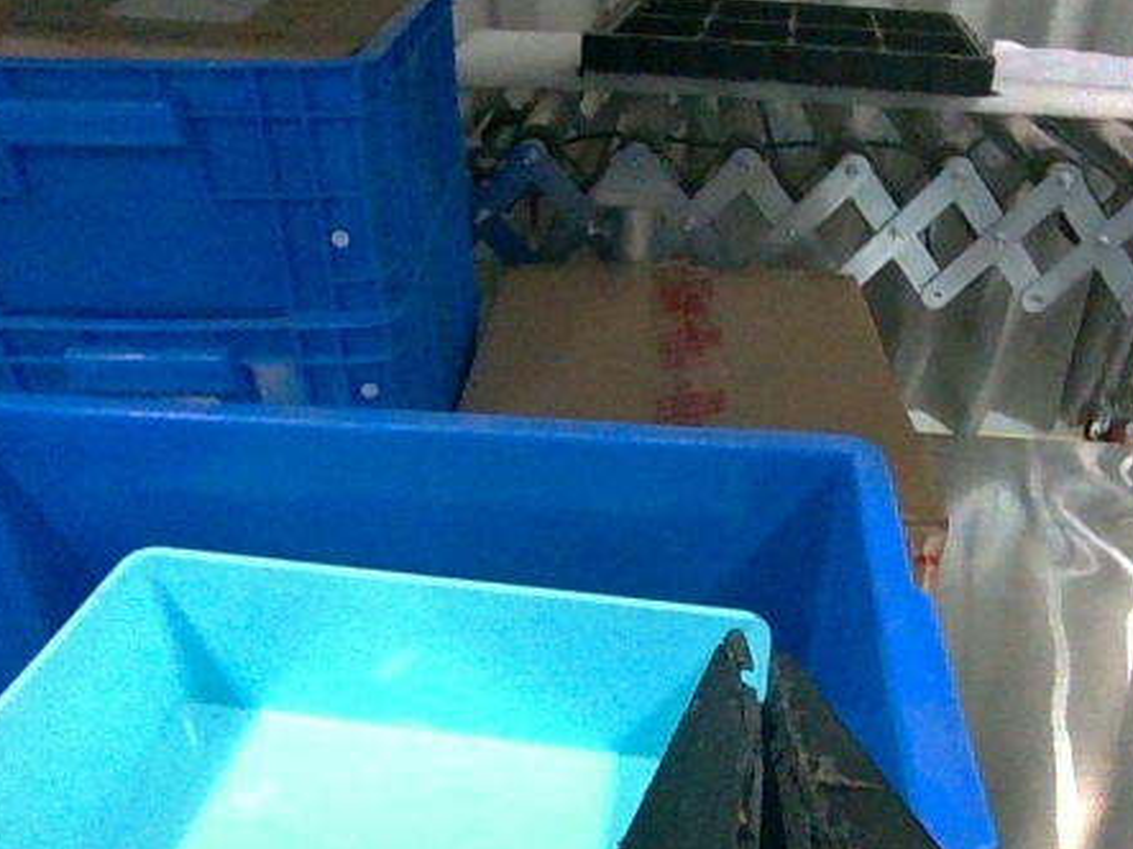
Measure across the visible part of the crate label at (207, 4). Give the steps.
Real size: about 9.6 cm
Edges: (121, 1), (259, 7)
Size in the image = sqrt((259 - 121)^2 + (7 - 1)^2) = 138 px
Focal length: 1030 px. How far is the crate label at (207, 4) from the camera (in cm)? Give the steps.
Distance = focal length * real size / size in the image = 1030 * 9.6 / 138 = 71.7 cm
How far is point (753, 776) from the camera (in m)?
0.080
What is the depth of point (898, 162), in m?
1.104
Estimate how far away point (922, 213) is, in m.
1.091
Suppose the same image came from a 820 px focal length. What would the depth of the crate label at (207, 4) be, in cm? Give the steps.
Distance = focal length * real size / size in the image = 820 * 9.6 / 138 = 57.0 cm
